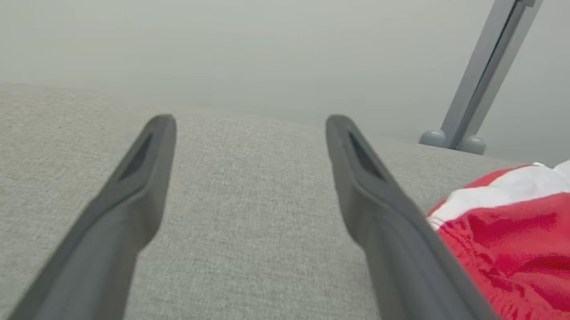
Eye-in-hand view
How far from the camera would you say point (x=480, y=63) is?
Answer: 63.7 centimetres
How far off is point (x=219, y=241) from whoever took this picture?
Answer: 24.5 centimetres
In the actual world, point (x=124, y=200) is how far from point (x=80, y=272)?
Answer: 1.6 centimetres
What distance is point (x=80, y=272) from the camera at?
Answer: 6.3 centimetres
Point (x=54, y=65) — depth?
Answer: 69.6 centimetres
